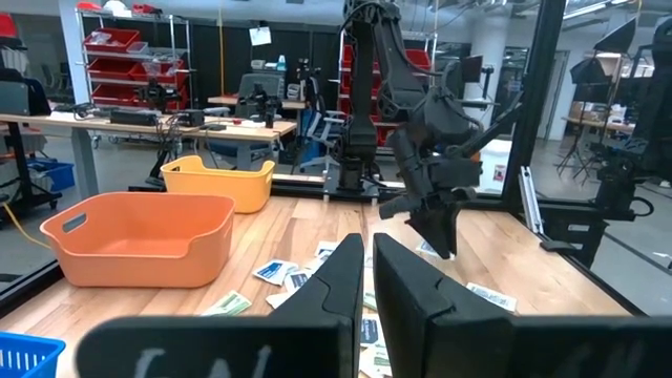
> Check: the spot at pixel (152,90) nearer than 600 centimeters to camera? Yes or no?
yes
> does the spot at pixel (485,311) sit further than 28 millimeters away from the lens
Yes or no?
yes
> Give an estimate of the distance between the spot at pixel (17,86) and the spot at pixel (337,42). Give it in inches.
133.2 inches
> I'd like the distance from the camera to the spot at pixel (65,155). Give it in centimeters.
349.9 centimeters
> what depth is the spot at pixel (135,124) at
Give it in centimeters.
202.6 centimeters
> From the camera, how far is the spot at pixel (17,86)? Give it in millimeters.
2009 millimeters
